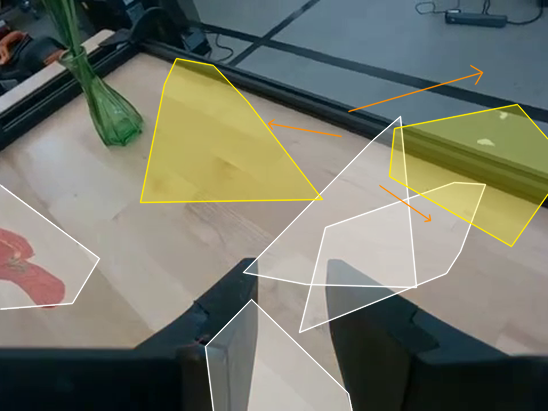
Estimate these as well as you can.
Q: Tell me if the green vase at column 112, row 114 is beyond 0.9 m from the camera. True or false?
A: False
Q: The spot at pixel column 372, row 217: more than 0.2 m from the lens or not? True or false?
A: True
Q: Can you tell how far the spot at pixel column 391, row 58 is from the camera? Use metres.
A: 1.952 m
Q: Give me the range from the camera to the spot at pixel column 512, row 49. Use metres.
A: 1.793 m
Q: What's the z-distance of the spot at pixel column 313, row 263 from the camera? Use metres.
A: 0.339 m
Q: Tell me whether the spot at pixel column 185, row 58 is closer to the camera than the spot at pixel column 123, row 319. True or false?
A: False
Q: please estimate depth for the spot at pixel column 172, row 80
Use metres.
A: 0.592 m
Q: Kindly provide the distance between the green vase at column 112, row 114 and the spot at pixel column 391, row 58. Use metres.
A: 1.798 m
